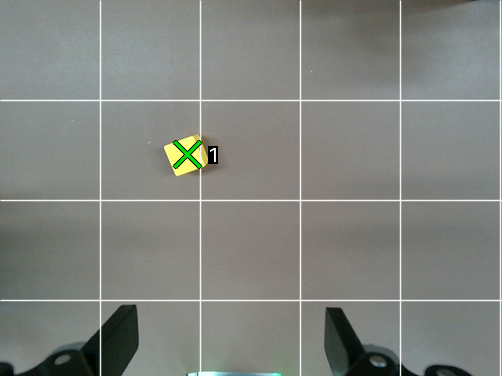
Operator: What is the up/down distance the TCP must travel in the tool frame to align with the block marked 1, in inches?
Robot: up by 3.5 inches
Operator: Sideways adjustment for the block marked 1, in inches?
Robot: left by 3.5 inches
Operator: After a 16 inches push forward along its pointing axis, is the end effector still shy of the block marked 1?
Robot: nope
